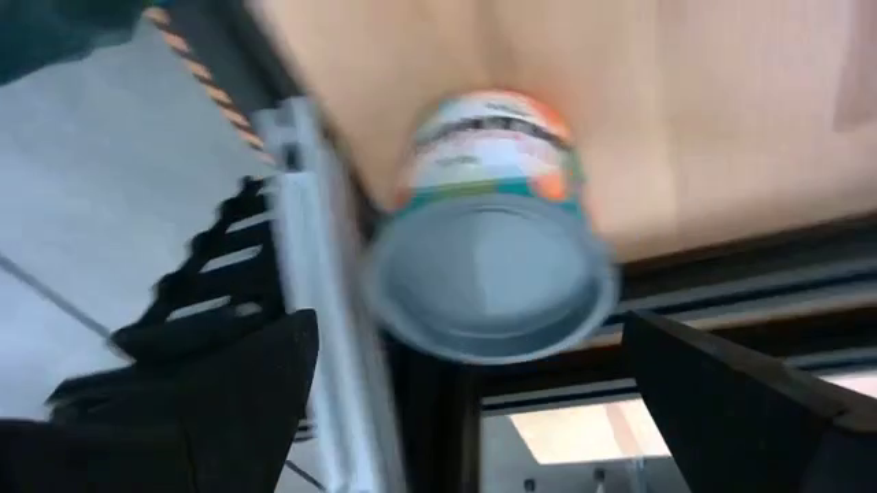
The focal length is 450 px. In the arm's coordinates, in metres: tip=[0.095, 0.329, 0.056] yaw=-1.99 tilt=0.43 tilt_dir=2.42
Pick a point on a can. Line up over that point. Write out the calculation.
Can: at (491, 275)
Spot straight below the gripper: (482, 268)
Offset right in the image: about 0.003 m
Offset up in the image: about -0.003 m
Image right, in the arm's axes = (cos(yaw), sin(yaw)) = (cos(-1.99), sin(-1.99)) = (-0.407, -0.913)
Image up, in the arm's axes = (-sin(yaw), cos(yaw)) = (0.913, -0.407)
Move = offset right * image right + offset up * image up = 0.003 * (-0.407, -0.913) + (-0.003) * (0.913, -0.407) = (-0.004, -0.002) m
Goal = tip + move = (0.095, 0.329) + (-0.004, -0.002) = (0.091, 0.327) m
Length of the move = sqrt((-0.004)^2 + (-0.002)^2) = 0.004 m
Already lined up (within 0.02 m)? 0.004 < 0.02, so yes
